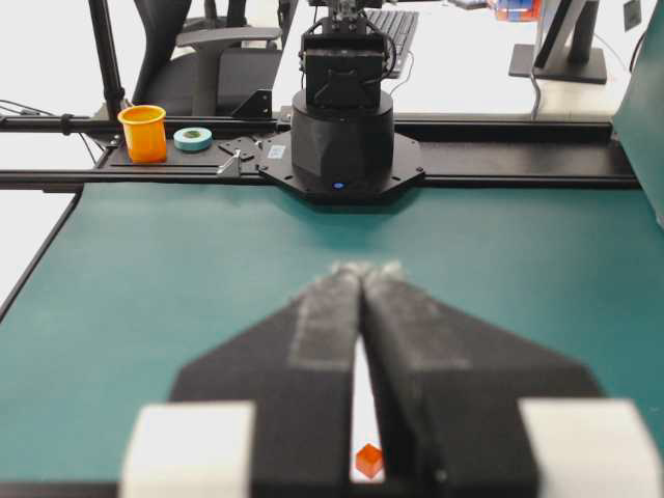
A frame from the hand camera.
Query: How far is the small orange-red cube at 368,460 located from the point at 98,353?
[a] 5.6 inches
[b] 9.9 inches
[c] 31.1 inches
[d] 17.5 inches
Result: [b] 9.9 inches
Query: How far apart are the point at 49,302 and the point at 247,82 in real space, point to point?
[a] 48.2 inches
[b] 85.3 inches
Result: [a] 48.2 inches
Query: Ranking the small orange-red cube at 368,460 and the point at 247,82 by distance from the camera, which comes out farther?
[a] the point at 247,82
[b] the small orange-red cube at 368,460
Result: [a] the point at 247,82
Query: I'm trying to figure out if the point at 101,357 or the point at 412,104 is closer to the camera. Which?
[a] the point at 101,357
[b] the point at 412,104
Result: [a] the point at 101,357
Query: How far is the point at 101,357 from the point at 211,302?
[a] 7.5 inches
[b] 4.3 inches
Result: [b] 4.3 inches
